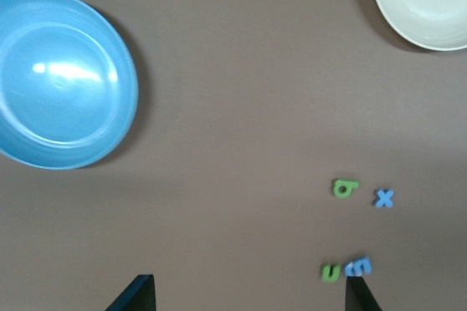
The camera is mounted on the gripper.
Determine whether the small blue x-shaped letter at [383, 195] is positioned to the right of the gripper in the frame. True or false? true
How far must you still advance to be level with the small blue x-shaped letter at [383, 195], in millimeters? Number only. 281
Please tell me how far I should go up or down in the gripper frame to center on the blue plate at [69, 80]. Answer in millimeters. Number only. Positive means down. -151
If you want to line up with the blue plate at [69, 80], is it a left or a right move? left
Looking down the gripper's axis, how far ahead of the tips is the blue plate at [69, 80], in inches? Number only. 9.2
